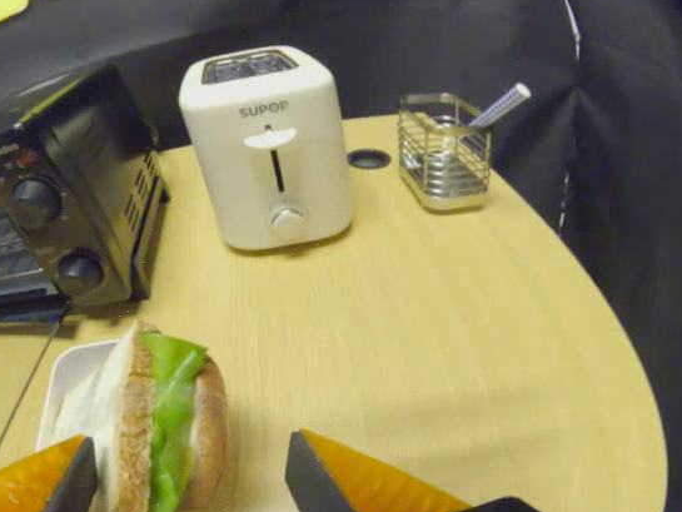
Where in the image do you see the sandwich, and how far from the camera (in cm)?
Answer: 163,427, 11.4 cm
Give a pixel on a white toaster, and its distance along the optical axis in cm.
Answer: 267,145, 24.8 cm
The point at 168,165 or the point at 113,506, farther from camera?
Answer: Of the point at 168,165 and the point at 113,506, the more remote from the camera is the point at 168,165.
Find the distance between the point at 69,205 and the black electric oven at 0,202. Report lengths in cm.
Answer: The point at 69,205 and the black electric oven at 0,202 are 5.1 cm apart.
